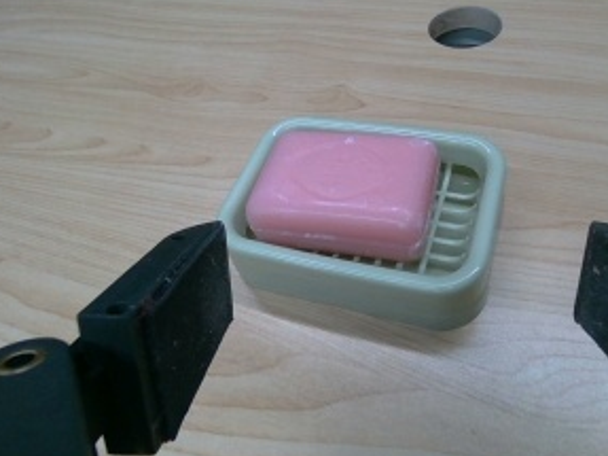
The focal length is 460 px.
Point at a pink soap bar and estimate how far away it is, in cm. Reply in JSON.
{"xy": [344, 194], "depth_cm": 19.0}
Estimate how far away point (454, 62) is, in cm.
29.7
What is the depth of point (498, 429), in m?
0.17
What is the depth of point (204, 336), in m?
0.08
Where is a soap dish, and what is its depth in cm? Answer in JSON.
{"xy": [369, 272], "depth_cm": 18.2}
